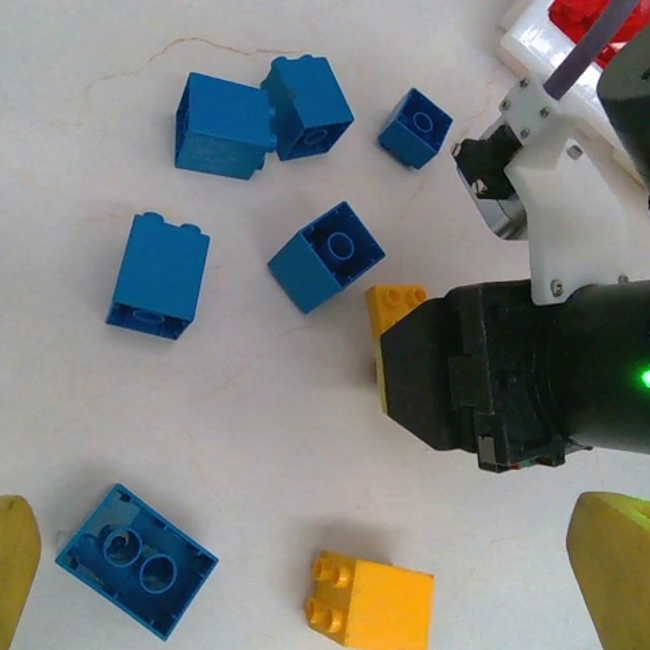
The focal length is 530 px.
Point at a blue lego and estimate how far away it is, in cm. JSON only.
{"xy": [127, 554], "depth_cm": 18.7}
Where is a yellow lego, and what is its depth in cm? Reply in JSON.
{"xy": [369, 605], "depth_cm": 20.7}
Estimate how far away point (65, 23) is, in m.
0.255
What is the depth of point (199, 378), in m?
0.235
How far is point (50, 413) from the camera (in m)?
0.207
